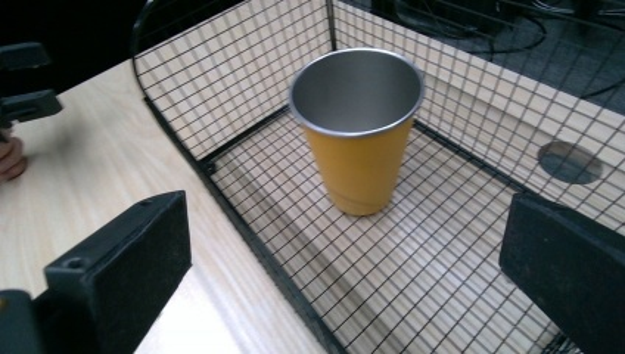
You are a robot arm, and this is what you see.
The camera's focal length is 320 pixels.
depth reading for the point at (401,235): 10.4 in
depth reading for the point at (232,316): 9.8 in
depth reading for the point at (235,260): 10.9 in
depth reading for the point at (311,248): 10.6 in
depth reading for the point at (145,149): 14.9 in
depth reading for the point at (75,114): 17.4 in
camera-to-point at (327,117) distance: 10.4 in
